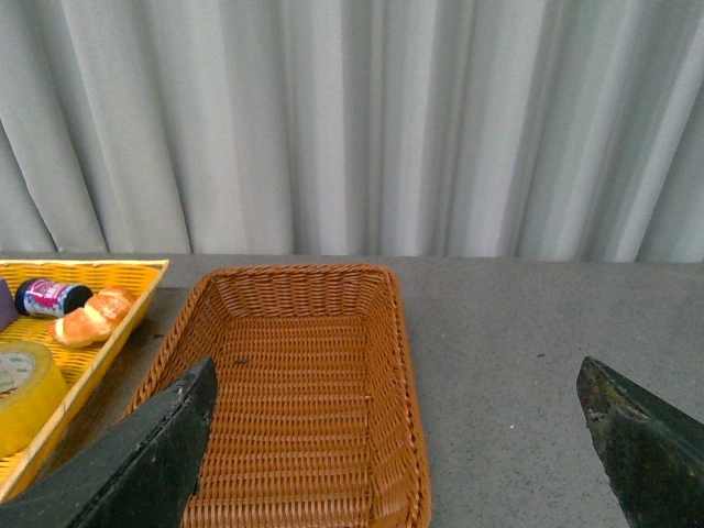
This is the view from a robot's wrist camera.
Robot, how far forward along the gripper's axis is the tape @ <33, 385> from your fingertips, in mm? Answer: 204
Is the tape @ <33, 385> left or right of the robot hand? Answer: left
